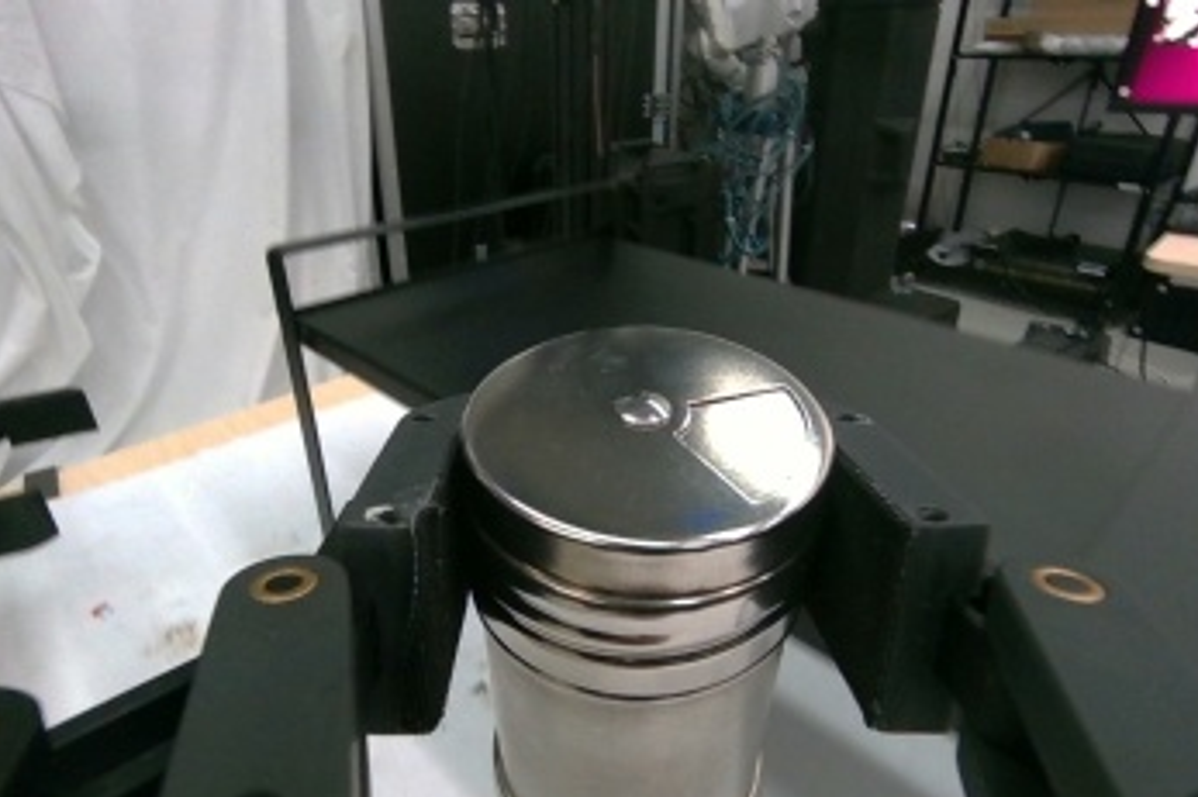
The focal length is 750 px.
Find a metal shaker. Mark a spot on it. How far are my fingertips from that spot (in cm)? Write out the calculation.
Where the fingertips would meet: pixel (617, 468), depth ~ 11.2 cm
Metal shaker: pixel (647, 439), depth ~ 8.6 cm
Ahead = object depth - fingertip depth = 8.6 - 11.2 = -2.6 cm
Right of the fingertips ~ 0.1 cm
Down from the fingertips ~ -0.5 cm
Distance = sqrt(ahead**2 + right**2 + down**2) = sqrt((-2.6)**2 + 0.1**2 + (-0.5)**2) = 2.6 cm
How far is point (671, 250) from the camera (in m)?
2.08
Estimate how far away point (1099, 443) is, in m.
0.24
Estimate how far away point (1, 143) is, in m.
1.35
